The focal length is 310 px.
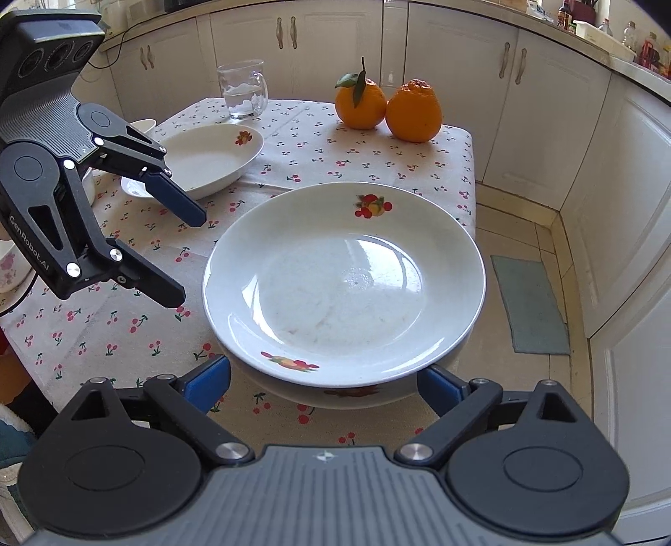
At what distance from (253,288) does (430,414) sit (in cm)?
13.8

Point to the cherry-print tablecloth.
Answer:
(126,319)

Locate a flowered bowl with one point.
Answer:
[9, 265]

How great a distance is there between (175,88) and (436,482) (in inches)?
70.20

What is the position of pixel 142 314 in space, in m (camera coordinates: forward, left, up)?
(0.223, 0.148, -0.021)

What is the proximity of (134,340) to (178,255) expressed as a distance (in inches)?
3.61

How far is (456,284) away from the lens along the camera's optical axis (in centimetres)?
17.1

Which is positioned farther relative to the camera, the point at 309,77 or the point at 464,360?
the point at 309,77

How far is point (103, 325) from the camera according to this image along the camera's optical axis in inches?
8.47

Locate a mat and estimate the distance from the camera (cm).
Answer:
[533,303], 87.0 cm

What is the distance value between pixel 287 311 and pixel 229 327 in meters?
0.040

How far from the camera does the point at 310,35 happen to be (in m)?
0.890

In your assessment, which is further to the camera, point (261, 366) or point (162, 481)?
point (261, 366)

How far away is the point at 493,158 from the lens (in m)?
1.012

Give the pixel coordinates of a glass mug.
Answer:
[243, 90]

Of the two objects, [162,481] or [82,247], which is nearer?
[162,481]

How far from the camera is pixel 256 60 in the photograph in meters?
0.425

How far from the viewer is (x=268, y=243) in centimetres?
21.8

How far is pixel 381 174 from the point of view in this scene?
0.342 metres

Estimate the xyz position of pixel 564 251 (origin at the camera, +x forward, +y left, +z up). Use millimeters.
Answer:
(930, -918, 141)

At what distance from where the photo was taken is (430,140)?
0.409 m
